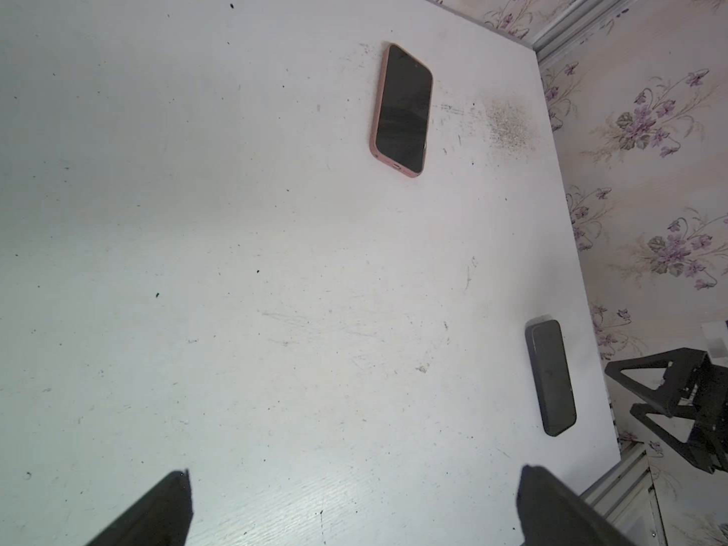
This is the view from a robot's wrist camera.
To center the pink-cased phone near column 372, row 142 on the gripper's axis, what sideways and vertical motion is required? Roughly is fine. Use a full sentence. The in-plane displacement from the gripper axis to the pink-cased phone near column 372, row 142 amounts to 2 cm right and 6 cm up.
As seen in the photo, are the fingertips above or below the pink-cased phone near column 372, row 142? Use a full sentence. In the photo, the fingertips are below the pink-cased phone near column 372, row 142.
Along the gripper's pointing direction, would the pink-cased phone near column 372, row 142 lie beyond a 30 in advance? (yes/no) No.
